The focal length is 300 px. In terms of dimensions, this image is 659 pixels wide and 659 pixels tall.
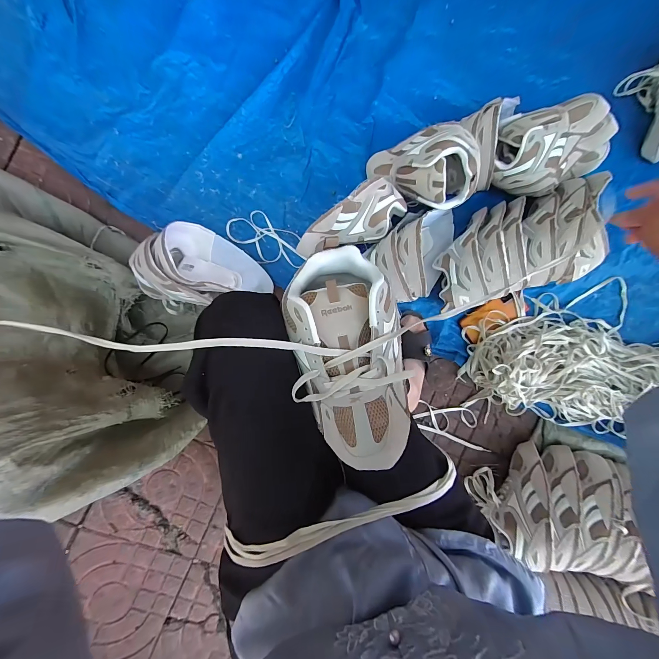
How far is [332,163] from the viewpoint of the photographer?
28.67 inches

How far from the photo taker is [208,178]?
70.5 cm

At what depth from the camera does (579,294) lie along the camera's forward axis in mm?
712

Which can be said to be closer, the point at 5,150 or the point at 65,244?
the point at 65,244

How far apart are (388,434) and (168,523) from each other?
66.0cm

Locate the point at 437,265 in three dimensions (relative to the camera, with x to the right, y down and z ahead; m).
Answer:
(0.237, -0.139, 0.647)

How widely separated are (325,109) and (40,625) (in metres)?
0.933

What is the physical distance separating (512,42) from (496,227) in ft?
1.832

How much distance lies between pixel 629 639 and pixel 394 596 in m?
0.168

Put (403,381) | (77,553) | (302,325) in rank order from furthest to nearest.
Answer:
(77,553) → (403,381) → (302,325)

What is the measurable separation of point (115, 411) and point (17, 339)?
0.197 meters

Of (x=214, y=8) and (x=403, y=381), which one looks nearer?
(x=403, y=381)

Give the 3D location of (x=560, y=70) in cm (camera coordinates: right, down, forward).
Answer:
(57.1, -64.2, 73.3)

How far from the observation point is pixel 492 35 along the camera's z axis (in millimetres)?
750

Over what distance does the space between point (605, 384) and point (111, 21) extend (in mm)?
1423

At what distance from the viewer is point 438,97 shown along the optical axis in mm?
729

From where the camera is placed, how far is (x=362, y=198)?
563 millimetres

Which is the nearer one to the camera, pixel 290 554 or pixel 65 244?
pixel 290 554

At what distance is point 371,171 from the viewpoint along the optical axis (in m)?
0.687

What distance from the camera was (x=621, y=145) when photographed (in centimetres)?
73.6

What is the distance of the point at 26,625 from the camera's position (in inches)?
8.47

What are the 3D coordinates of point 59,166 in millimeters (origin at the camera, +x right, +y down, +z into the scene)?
(-632, -381, 692)

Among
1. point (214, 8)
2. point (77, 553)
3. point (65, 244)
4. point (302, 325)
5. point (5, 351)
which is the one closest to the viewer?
point (302, 325)
